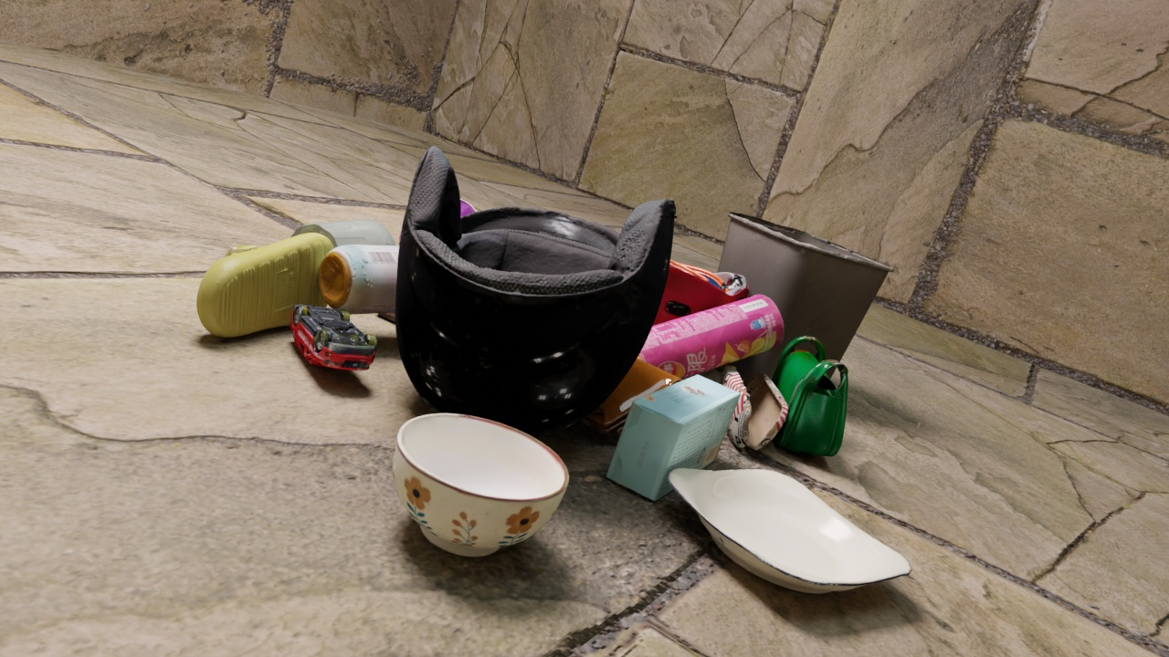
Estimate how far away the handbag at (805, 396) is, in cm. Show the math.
Opposite edges: (812, 336), (807, 454)
Physical span ~ 13.5 cm
Span in the image = sqrt((812 - 807)**2 + (454 - 336)**2) = 118 px
Focal length ~ 840 px
Depth = focal length * physical span / span in the image = 840 * 13.5 / 118 = 96.1 cm
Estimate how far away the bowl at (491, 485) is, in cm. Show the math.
Opposite edges: (393, 480), (568, 480)
Physical span ~ 11.3 cm
Span in the image = 568 - 393 = 175 px
Depth = focal length * physical span / span in the image = 840 * 11.3 / 175 = 54.2 cm
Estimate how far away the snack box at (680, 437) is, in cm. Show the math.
Opposite edges: (699, 374), (643, 497)
Physical span ~ 12.3 cm
Span in the image = sqrt((699 - 643)**2 + (497 - 374)**2) = 135 px
Depth = focal length * physical span / span in the image = 840 * 12.3 / 135 = 76.5 cm
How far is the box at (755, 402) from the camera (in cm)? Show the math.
Opposite edges: (756, 375), (755, 450)
Physical span ~ 8.4 cm
Span in the image = sqrt((756 - 755)**2 + (450 - 375)**2) = 75 px
Depth = focal length * physical span / span in the image = 840 * 8.4 / 75 = 94.1 cm
